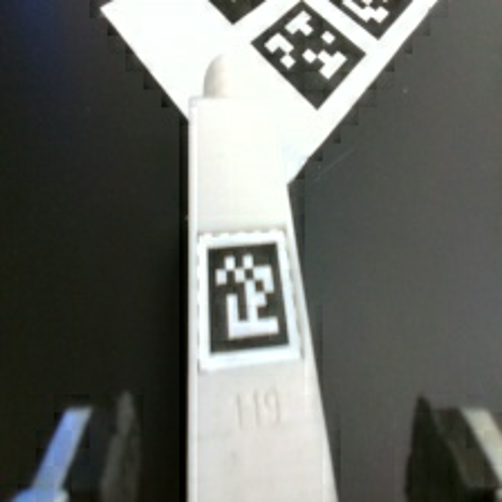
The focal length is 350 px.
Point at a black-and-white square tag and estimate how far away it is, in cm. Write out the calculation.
Pixel: (247, 303)
Edges: (199, 302), (293, 297)
Size in the image = √((293 - 199)² + (302 - 297)²) = 94 px
True size ≈ 2.4 cm
Distance from the camera = focal length · true size / size in the image = 350 · 2.4 / 94 = 8.9 cm
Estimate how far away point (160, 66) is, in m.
0.188
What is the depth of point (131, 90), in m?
0.178
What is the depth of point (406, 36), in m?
0.217
